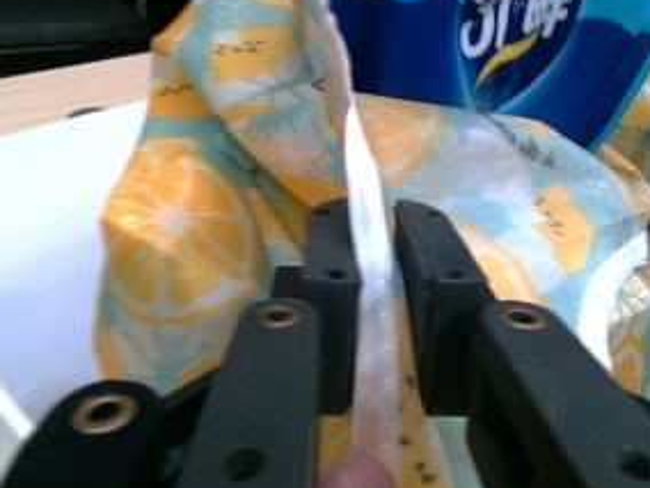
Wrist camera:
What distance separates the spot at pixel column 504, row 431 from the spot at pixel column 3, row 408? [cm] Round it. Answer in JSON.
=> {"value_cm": 14}
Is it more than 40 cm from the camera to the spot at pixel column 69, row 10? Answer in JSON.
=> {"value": true}
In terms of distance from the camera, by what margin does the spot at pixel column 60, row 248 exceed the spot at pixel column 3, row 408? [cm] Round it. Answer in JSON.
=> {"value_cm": 14}
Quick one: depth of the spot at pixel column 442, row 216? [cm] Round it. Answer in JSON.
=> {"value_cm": 10}
